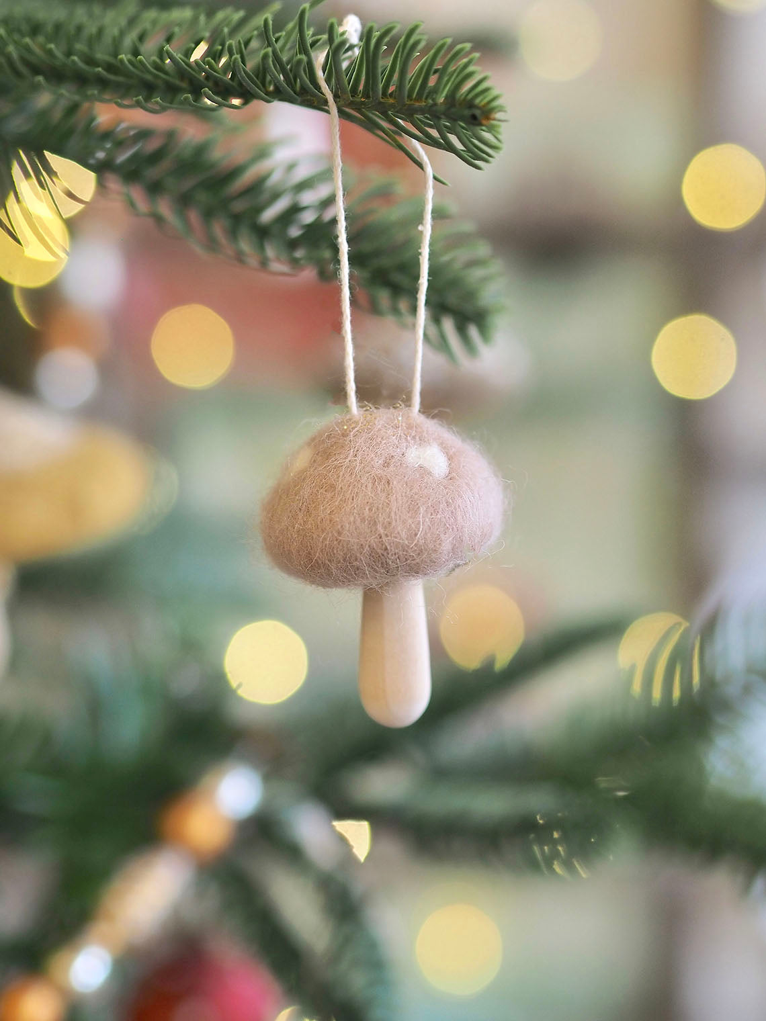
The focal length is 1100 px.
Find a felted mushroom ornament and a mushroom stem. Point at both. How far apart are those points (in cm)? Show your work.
Felted mushroom ornament: at (383, 500), depth: about 22.2 cm
Mushroom stem: at (394, 653), depth: about 23.6 cm
Difference in the image plane: about 3.3 cm
Depth difference = 23.6 - 22.2 = 1.4 cm
Straight-line distance = sqrt(difference in the image plane^2 + depth difference^2) = sqrt(3.3^2 + 1.4^2) = 3.6 cm
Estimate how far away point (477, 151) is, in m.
0.183
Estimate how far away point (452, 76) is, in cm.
17.7
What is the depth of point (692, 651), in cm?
31.5
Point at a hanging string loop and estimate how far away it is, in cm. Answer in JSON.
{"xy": [340, 219], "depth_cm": 21.2}
